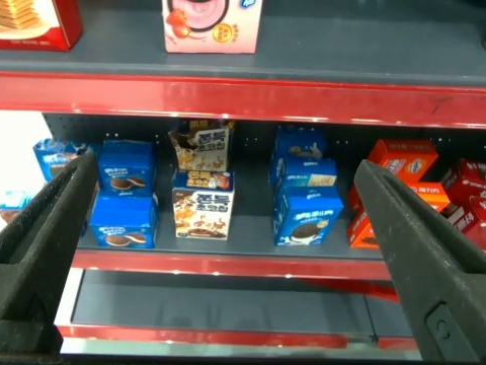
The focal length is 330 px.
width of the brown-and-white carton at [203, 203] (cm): 10.3
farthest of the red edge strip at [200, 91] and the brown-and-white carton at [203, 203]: brown-and-white carton
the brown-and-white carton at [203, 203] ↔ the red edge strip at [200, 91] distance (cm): 29.7
